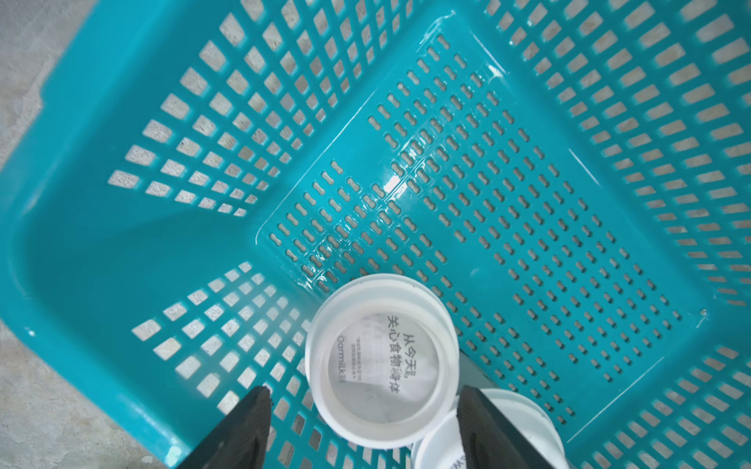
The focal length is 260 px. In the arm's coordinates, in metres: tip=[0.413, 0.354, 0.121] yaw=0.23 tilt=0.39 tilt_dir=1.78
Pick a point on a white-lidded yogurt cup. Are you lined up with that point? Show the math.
White-lidded yogurt cup: at (382, 361)
Going straight down, the gripper lands at: (365, 365)
Error right in the image ≈ 0.007 m
Error up in the image ≈ 0.001 m
Image right, in the arm's axes = (cos(yaw), sin(yaw)) = (cos(0.23), sin(0.23)) = (0.974, 0.228)
Image up, in the arm's axes = (-sin(yaw), cos(yaw)) = (-0.228, 0.974)
Move = error right × image right + error up × image up = 0.007 × (0.974, 0.228) + 0.001 × (-0.228, 0.974) = (0.007, 0.003) m
New position = tip + move = (0.413, 0.354) + (0.007, 0.003) = (0.420, 0.357) m
Distance to move = √(0.007² + 0.003²) = 0.008 m
Lined up (within 0.02 m)? 0.008 < 0.02, so yes
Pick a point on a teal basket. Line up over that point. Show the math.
Teal basket: at (101, 242)
Going straight down, the gripper lands at: (365, 365)
Error right in the image ≈ -0.101 m
Error up in the image ≈ 0.051 m
Image right, in the arm's axes = (cos(yaw), sin(yaw)) = (cos(0.23), sin(0.23)) = (0.974, 0.228)
Image up, in the arm's axes = (-sin(yaw), cos(yaw)) = (-0.228, 0.974)
Move = error right × image right + error up × image up = -0.101 × (0.974, 0.228) + 0.051 × (-0.228, 0.974) = (-0.110, 0.027) m
New position = tip + move = (0.413, 0.354) + (-0.110, 0.027) = (0.303, 0.381) m
Distance to move = √((-0.110)² + 0.027²) = 0.113 m
Already lined up (within 0.02 m)? 0.113 ≥ 0.02, so no
